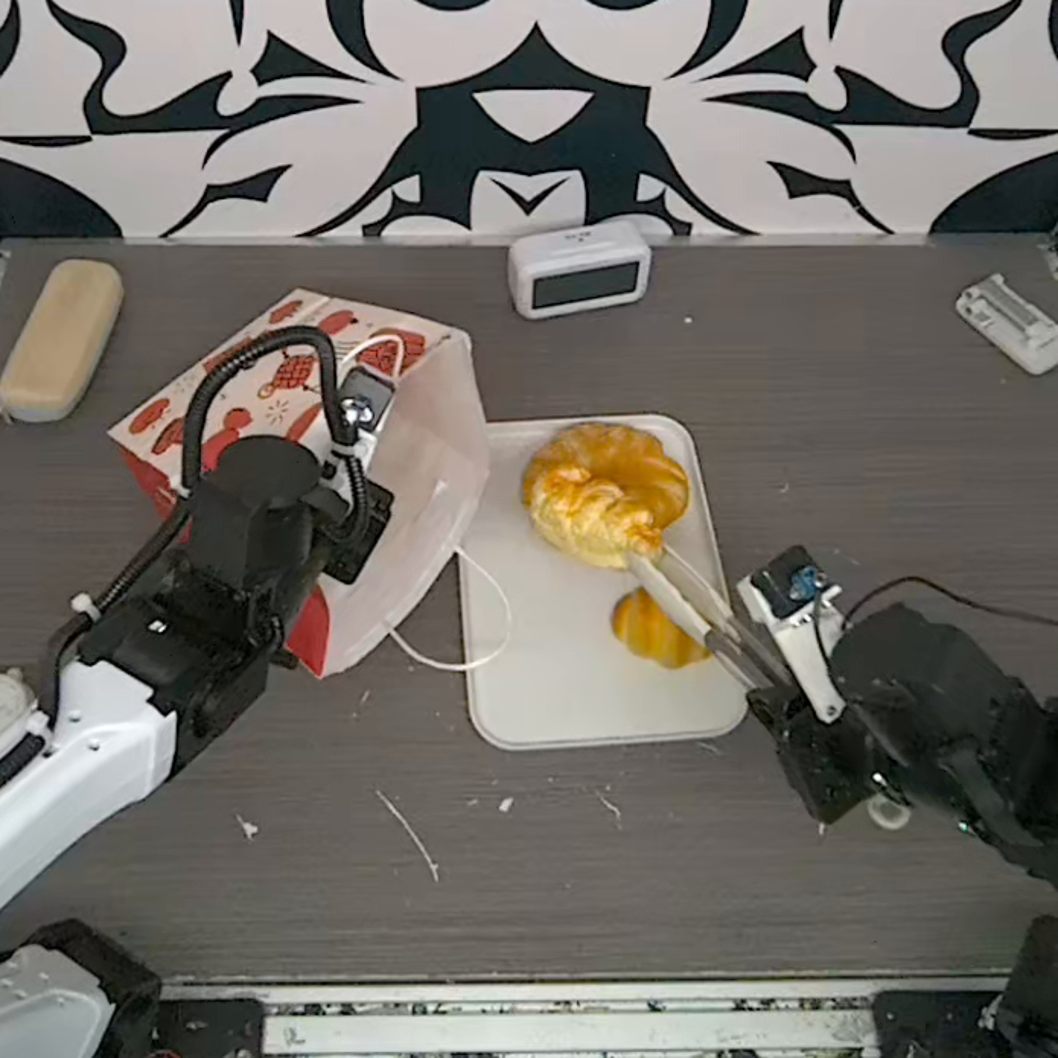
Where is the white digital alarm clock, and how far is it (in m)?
(554, 271), 1.124 m
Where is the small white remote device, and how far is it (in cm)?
(1011, 325), 114.9 cm
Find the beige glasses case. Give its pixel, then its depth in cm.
(70, 308), 112.3 cm
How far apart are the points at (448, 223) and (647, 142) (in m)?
0.237
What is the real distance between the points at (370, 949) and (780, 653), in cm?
37.4
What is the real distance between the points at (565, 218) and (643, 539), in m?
0.515
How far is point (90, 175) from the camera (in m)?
1.208
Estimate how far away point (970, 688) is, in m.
0.538
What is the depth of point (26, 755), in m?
0.506
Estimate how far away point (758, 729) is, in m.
0.892
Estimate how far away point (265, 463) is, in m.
0.624
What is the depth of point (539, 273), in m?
1.116
